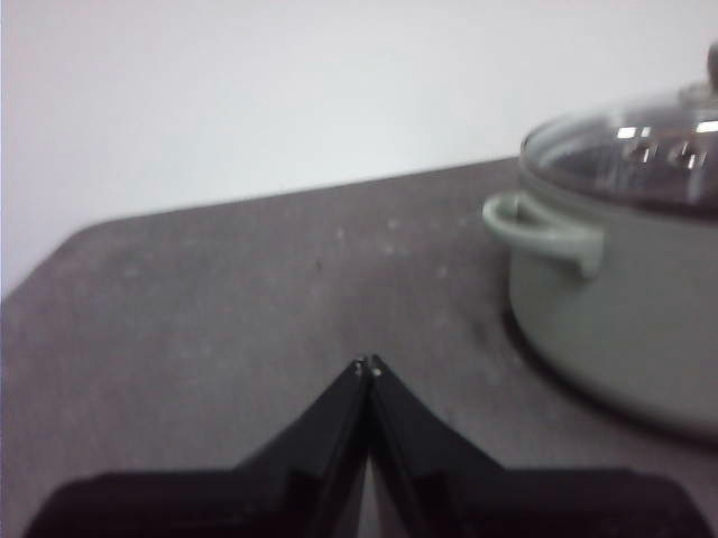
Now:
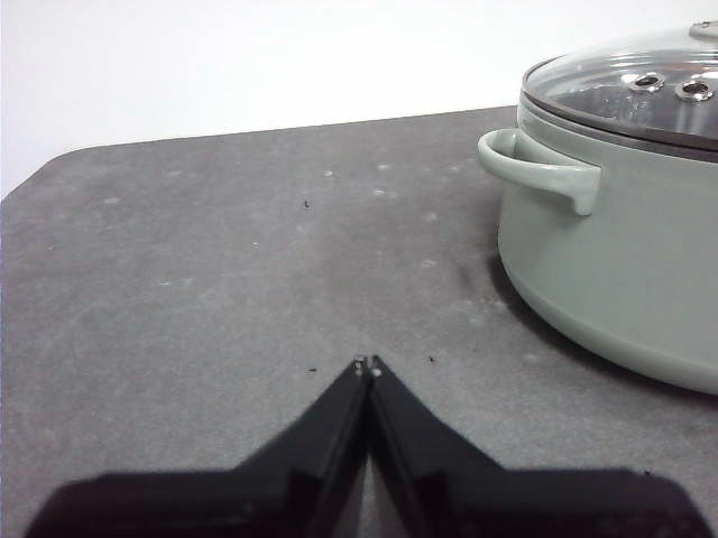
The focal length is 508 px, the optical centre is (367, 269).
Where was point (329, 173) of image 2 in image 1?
[340, 233]
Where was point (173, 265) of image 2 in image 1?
[192, 334]
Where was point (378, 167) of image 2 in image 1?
[388, 225]
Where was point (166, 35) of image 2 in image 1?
[181, 111]
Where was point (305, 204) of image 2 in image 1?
[318, 265]
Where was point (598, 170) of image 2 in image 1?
[600, 235]
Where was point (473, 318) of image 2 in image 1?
[491, 375]
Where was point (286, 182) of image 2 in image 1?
[299, 244]
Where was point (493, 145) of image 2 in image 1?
[496, 210]
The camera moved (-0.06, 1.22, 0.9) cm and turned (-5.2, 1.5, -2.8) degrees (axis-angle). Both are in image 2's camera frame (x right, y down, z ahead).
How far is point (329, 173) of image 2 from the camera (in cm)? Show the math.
Same point in image 1: (340, 233)
Lens distortion: small
With the camera's turn undone = (340, 233) rotated by (5.2, -1.5, 2.8) degrees = (329, 185)
Shift in y = 185 - 173 = 12 px
Pixels from centre = 185 - 269 = -84 px
Depth = (focal length · move down - pixels from centre · move ahead) / shift = (508 · 1.22 - (-84) · 0.9) / 12 = (619.76 - (-75.6)) / 12 = 695.36 / 12 = 57.9 cm
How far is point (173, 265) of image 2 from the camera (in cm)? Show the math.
Same point in image 1: (192, 334)
Lens distortion: small
With the camera's turn undone = (192, 334) rotated by (5.2, -1.5, 2.8) degrees = (176, 279)
Shift in y = 279 - 265 = 14 px
Pixels from centre = 279 - 269 = 10 px
Depth = (focal length · move down - pixels from centre · move ahead) / shift = (508 · 1.22 - 10 · 0.9) / 14 = (619.76 - 9) / 14 = 610.76 / 14 = 43.6 cm
